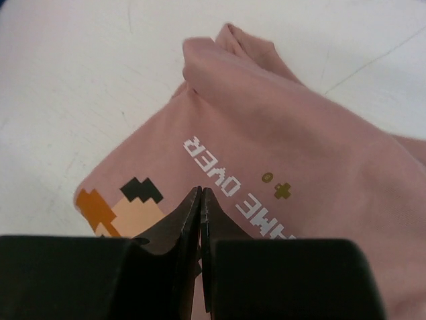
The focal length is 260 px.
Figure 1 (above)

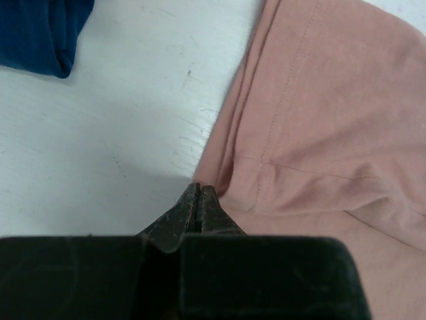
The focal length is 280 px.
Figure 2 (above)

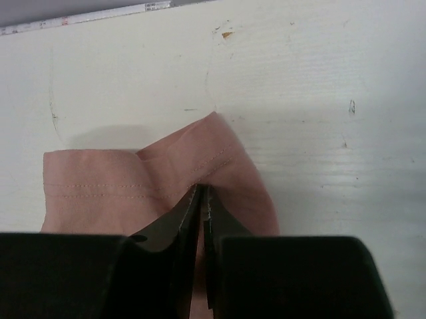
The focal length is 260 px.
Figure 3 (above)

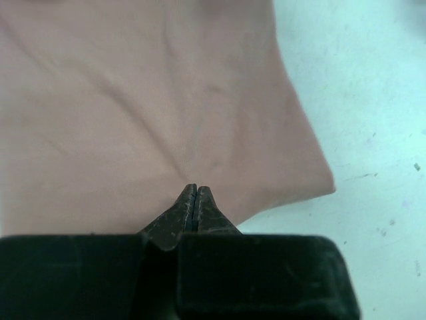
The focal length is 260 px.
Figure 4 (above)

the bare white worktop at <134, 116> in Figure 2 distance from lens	153mm
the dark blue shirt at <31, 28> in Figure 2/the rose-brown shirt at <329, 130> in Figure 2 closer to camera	The dark blue shirt
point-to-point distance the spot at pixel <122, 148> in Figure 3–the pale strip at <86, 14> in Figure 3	99mm
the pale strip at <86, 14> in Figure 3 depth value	179mm
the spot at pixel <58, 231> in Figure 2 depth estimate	151mm
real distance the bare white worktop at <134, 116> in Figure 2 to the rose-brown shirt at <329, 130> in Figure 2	115mm
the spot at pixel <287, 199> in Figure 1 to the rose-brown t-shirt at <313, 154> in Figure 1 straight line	33mm
